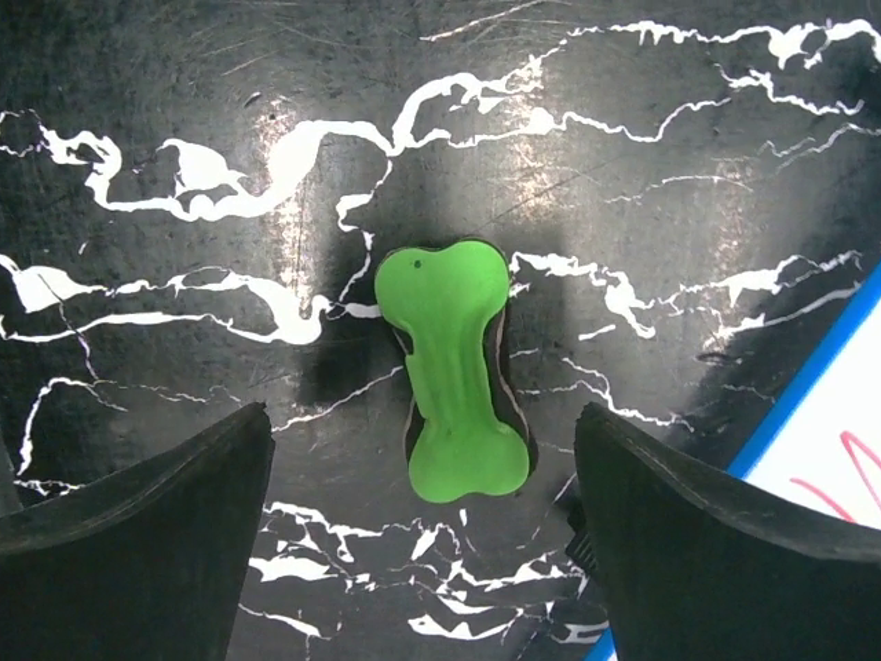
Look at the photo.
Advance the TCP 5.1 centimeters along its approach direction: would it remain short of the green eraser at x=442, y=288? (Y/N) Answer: N.
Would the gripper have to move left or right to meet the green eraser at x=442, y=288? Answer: That's right.
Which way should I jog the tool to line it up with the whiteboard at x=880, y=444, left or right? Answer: Right, I think.
